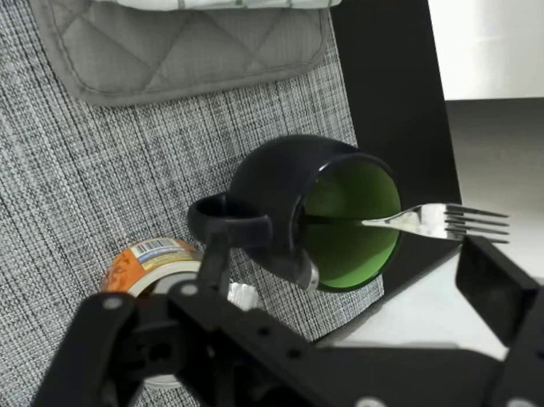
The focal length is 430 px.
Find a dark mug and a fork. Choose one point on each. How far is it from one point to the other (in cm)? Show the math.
Dark mug: pixel (306, 174), depth ≈ 23.8 cm
Fork: pixel (440, 221), depth ≈ 25.2 cm
Offset across the image ≈ 8.5 cm
Depth offset = 25.2 - 23.8 = 1.4 cm
Straight-line distance = √(offset across the image² + depth offset²) = √(8.5² + 1.4²) = 8.6 cm
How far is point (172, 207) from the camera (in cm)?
31.4
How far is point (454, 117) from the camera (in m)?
0.836
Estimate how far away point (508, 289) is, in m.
0.129
